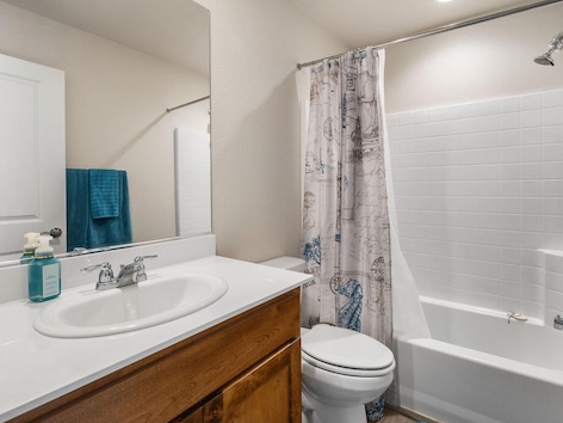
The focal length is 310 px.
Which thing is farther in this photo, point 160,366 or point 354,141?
point 354,141

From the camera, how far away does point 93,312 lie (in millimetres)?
963

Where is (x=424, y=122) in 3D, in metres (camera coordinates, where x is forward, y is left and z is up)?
(2.23, -1.07, 0.67)

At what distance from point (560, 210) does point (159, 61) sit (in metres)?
2.34

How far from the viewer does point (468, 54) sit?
2088 millimetres

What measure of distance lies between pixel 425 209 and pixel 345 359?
140 cm

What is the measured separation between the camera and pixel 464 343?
6.77 ft

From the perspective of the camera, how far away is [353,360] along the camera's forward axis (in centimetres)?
132

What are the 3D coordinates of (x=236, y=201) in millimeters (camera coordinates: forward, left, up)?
(1567, 220, 54)

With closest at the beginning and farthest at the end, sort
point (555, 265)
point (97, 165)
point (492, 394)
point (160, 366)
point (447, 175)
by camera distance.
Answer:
point (160, 366) < point (97, 165) < point (492, 394) < point (555, 265) < point (447, 175)

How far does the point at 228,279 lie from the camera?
1120 millimetres

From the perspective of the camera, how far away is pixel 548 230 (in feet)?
5.99

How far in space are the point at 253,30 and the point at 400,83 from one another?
136cm

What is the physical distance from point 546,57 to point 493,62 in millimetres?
631

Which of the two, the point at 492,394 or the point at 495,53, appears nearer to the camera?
the point at 492,394

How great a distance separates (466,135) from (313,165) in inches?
46.2

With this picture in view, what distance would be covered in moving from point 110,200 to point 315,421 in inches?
50.3

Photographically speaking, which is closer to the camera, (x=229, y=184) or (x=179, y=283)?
(x=179, y=283)

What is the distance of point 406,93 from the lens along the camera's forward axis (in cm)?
237

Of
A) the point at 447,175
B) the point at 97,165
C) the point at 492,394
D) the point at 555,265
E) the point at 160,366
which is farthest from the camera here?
the point at 447,175

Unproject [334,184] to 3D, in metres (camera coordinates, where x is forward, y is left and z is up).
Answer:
(1.74, -0.31, 0.16)

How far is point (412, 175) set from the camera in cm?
231

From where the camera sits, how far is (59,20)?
101cm
